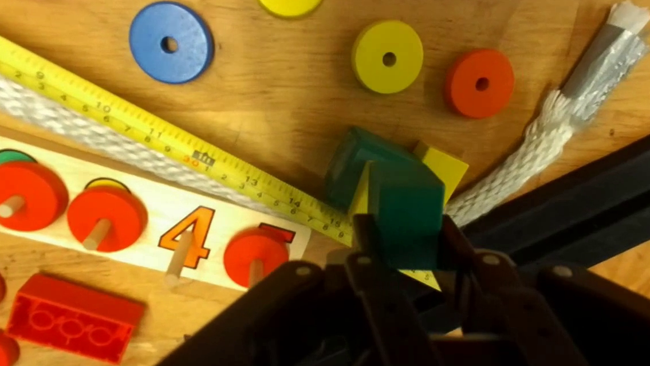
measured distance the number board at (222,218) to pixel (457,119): 145mm
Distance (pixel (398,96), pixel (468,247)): 116mm
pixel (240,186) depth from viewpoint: 214mm
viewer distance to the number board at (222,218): 234mm
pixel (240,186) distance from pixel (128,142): 59mm
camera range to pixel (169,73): 205mm
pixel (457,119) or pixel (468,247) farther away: pixel (457,119)
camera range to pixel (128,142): 210mm
